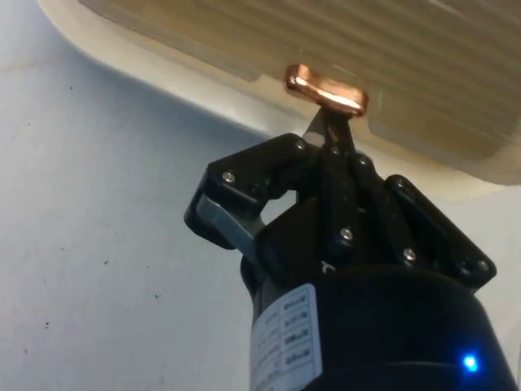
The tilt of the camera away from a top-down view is 15°.
